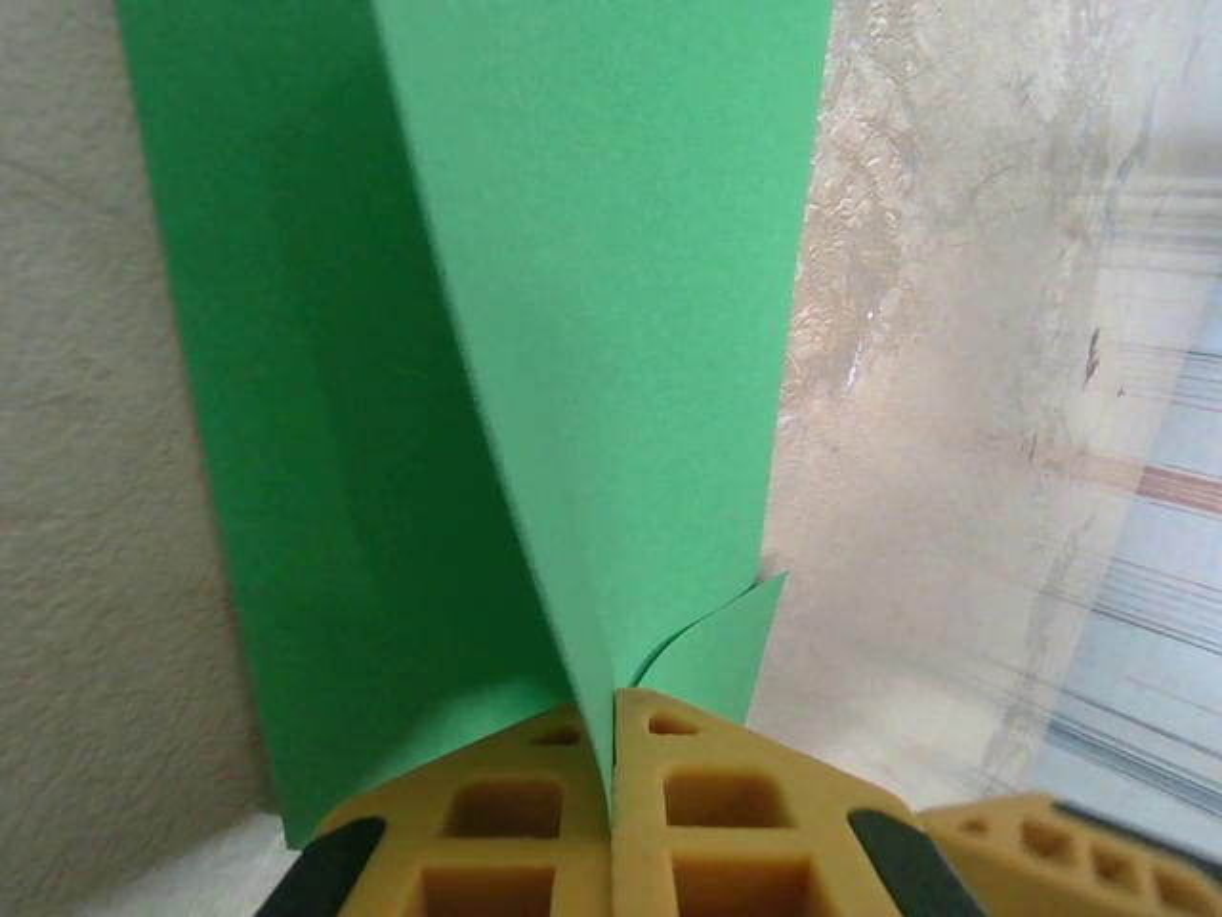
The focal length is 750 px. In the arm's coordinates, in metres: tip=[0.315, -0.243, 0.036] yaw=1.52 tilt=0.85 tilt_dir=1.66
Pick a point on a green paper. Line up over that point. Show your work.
Green paper: pixel (707, 667)
Going straight down, the gripper lands at: (519, 670)
Error right in the picture ~ 0.047 m
Error up in the picture ~ -0.026 m
Picture right, in the arm's axes = (cos(yaw), sin(yaw)) = (cos(1.52), sin(1.52)) = (0.051, 0.999)
Picture up, in the arm's axes = (-sin(yaw), cos(yaw)) = (-0.999, 0.051)
Move = error right * picture right + error up * picture up = 0.047 * (0.051, 0.999) + (-0.026) * (-0.999, 0.051) = (0.028, 0.046) m
Target = tip + move = (0.315, -0.243) + (0.028, 0.046) = (0.343, -0.197) m
Length of the move = sqrt(0.028**2 + 0.046**2) = 0.054 m
Lined up already (within 0.02 m)? 0.054 >= 0.02, so no
